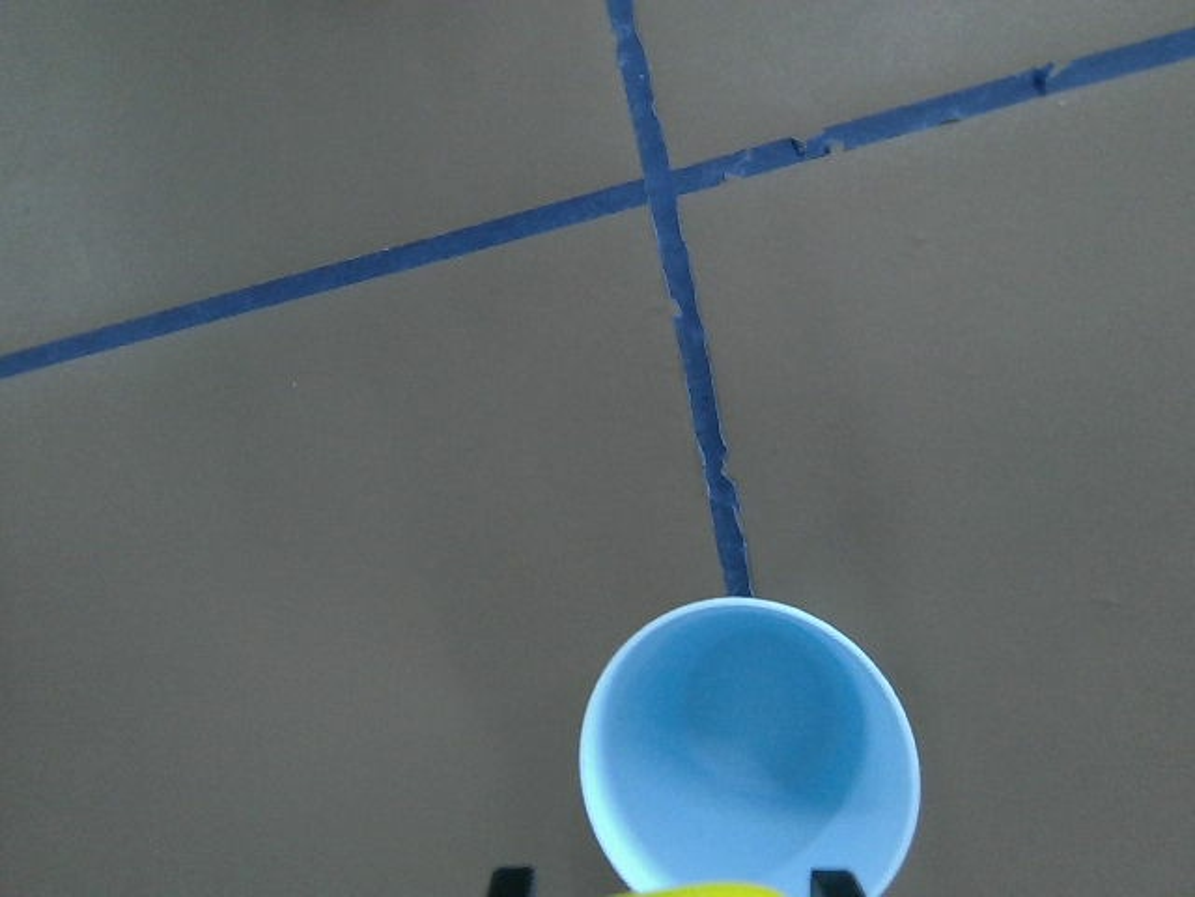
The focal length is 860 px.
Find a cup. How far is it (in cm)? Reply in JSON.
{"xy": [749, 752], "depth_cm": 26.9}
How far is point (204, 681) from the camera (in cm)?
32.3
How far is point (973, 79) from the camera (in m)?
0.285
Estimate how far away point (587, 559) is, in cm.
29.5
